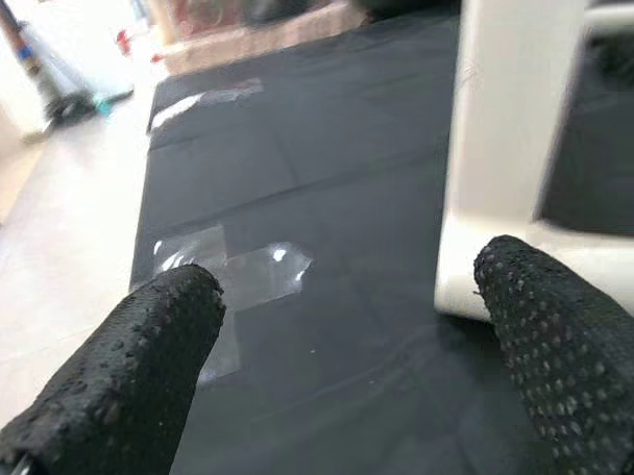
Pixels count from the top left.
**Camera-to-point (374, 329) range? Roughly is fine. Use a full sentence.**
The scene depth at point (374, 329) is 9 in.

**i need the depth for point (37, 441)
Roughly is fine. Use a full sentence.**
Point (37, 441) appears at a camera distance of 2 in.

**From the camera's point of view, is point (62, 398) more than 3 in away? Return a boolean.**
False

